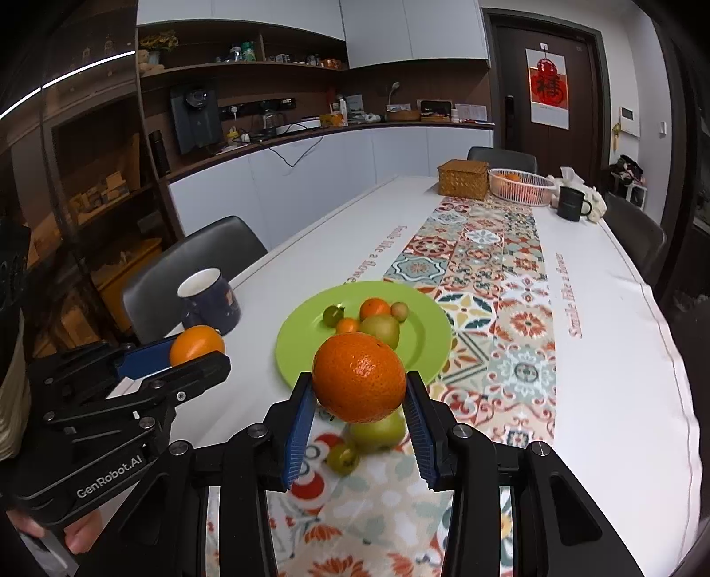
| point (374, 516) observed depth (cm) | 18.0 |
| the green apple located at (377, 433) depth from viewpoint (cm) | 20.6 |
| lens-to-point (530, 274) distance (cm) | 42.3 |
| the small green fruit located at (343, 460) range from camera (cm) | 20.5 |
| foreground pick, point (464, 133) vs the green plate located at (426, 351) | green plate located at (426, 351) |
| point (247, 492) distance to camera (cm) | 5.0 |
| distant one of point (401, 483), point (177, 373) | point (401, 483) |
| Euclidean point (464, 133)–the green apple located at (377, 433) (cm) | 190.2 |
